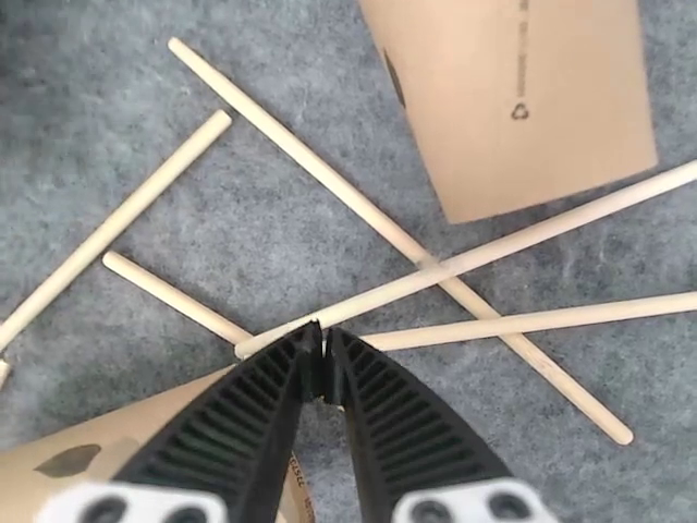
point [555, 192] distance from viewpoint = 10.7 cm
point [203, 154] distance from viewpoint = 16.6 cm
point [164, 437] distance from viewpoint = 9.0 cm
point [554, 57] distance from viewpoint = 10.0 cm
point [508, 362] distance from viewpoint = 16.0 cm
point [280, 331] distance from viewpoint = 16.1 cm
